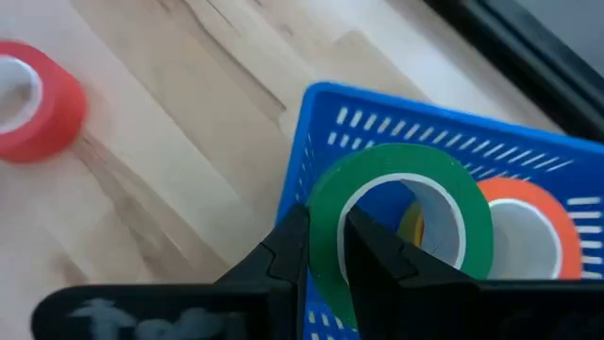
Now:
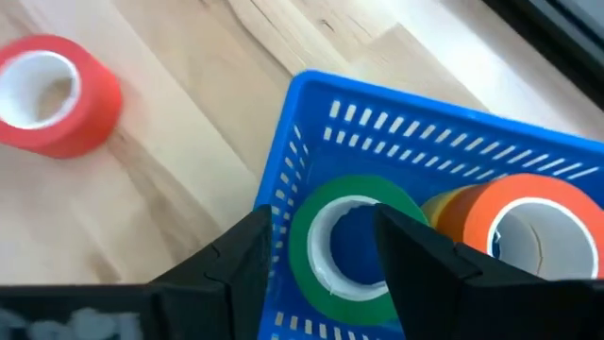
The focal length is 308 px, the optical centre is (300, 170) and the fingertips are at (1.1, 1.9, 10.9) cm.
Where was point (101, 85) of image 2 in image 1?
[63, 90]
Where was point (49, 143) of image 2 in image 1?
[10, 147]
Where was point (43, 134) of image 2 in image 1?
[4, 139]
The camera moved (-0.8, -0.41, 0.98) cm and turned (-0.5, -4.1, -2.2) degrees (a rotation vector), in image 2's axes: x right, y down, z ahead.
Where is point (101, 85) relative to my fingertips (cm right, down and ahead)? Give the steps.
Same point in image 1: (63, 90)
Lens distortion: small
Corrected for the turn = (63, 90) rotated by (0.5, 4.1, 2.2) degrees = (99, 83)
Shift in x = 99 - 101 = -2 px, too small to triangulate
Depth ≈ 16.0 cm
Right of the camera ≈ -10.5 cm
Down from the camera ≈ -4.5 cm
Offset = (right, down, depth) - fingertips = (-10.5, -4.5, 16.0) - (1.1, 1.9, 10.9) = (-11.6, -6.4, 5.1) cm
Between the fingers? no
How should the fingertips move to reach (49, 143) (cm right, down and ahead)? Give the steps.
Same point in image 1: (10, 147)
Lens distortion: small
Corrected for the turn = (10, 147) rotated by (0.5, 4.1, 2.2) degrees = (50, 136)
Shift in y = 136 - 143 = -7 px, too small to triangulate
Depth ≈ 15.1 cm
Right of the camera ≈ -12.5 cm
Down from the camera ≈ -1.3 cm
Offset = (right, down, depth) - fingertips = (-12.5, -1.3, 15.1) - (1.1, 1.9, 10.9) = (-13.6, -3.2, 4.2) cm
Between the fingers? no
